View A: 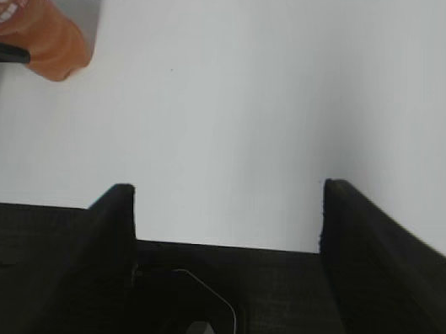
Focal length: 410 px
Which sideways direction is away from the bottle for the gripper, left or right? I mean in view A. right
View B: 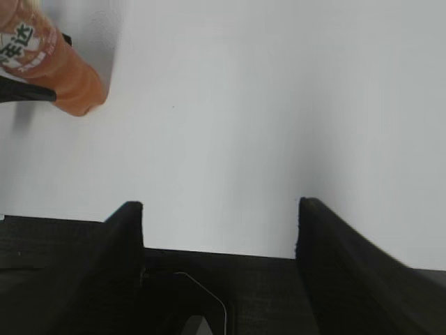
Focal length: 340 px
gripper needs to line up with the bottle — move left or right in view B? left
